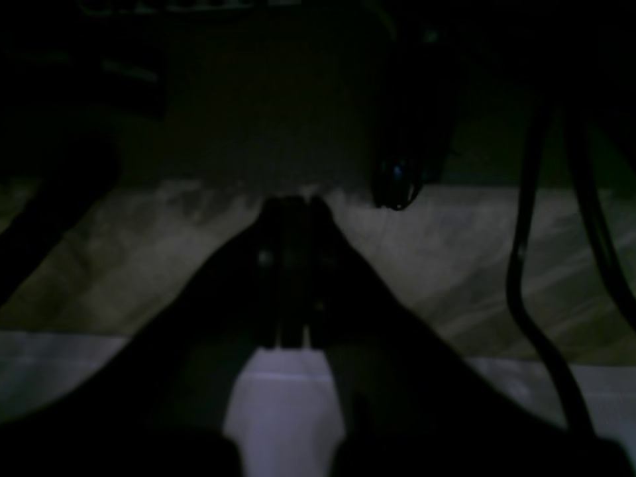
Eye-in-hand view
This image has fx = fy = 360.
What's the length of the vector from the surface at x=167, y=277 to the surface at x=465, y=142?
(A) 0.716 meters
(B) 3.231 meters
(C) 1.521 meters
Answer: A
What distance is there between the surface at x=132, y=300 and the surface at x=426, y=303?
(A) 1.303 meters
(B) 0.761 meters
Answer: B
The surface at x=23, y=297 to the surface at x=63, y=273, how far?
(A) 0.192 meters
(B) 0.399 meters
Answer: A
